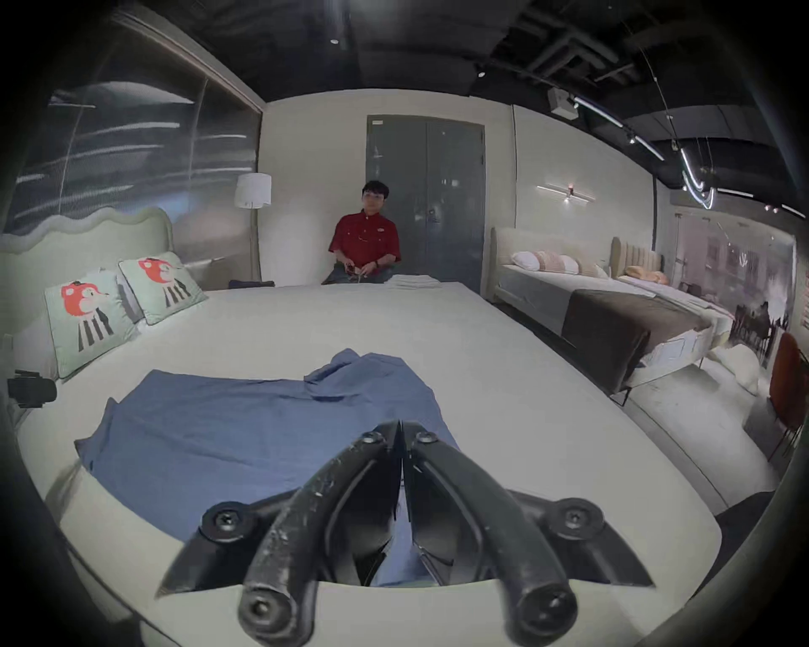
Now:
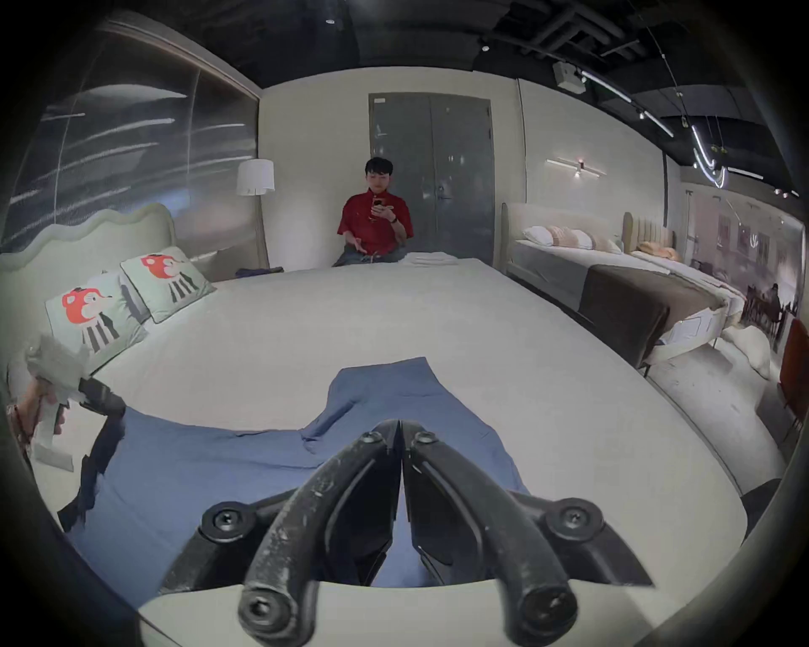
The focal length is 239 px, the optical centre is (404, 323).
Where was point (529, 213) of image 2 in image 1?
[517, 238]
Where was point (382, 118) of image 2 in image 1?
[379, 139]
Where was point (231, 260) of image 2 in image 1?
[224, 270]
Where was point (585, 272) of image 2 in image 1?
[568, 297]
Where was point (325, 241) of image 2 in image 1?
[316, 258]
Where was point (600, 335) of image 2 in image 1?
[582, 358]
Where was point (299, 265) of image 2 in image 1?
[290, 280]
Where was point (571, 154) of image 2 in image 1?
[561, 180]
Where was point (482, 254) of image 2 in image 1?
[468, 277]
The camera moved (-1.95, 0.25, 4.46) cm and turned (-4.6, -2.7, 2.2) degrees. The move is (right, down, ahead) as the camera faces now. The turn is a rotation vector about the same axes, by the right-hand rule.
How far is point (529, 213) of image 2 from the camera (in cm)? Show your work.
In image 1: (517, 238)
Lens distortion: too large to triangulate
Estimated depth ≈ 237.4 cm
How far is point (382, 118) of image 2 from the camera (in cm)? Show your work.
In image 1: (379, 139)
Lens distortion: too large to triangulate
Estimated depth ≈ 205.5 cm
